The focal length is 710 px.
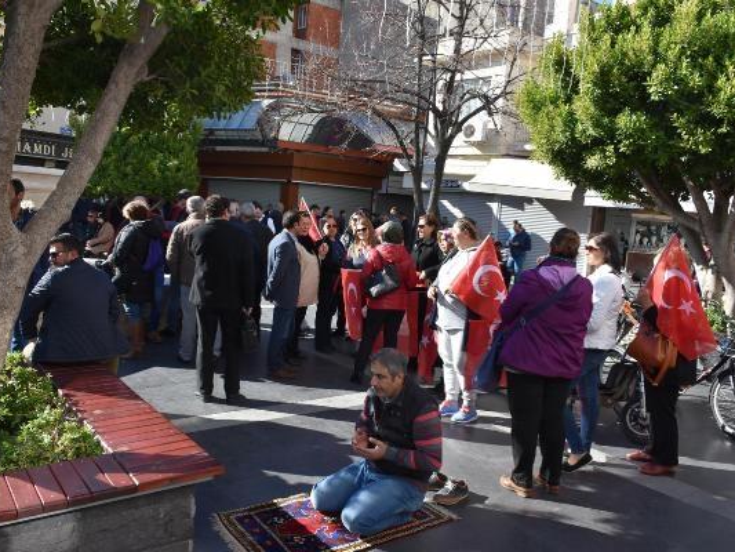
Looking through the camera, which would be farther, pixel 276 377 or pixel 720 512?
pixel 276 377

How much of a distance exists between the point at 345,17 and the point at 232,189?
8961 mm

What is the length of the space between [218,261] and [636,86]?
589 centimetres

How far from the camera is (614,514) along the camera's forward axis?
4.62m

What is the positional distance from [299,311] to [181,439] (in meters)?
4.62

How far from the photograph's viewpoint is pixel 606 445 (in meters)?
5.97

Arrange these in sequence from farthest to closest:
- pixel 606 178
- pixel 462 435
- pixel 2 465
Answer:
pixel 606 178
pixel 462 435
pixel 2 465

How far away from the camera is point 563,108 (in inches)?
378

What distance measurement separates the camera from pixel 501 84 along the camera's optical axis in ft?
50.4

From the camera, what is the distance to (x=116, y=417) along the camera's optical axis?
386 centimetres

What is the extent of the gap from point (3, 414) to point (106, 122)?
1.66 metres

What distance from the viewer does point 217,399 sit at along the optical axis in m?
6.25

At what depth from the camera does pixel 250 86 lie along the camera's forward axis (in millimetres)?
4810

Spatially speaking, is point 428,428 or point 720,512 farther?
point 720,512

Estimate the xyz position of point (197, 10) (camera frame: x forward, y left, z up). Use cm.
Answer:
(417, 100, 156)

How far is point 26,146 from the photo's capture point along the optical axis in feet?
63.6

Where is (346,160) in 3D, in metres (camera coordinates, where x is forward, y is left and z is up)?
(25.38, 0.74, 4.11)

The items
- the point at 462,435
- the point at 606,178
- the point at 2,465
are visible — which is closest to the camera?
the point at 2,465

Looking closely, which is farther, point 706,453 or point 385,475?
point 706,453

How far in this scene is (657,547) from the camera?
420 centimetres

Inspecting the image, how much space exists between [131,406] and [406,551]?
1741 mm

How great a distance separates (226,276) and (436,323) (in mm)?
1912

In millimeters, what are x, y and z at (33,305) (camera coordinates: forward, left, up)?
(4508, 2132, -189)
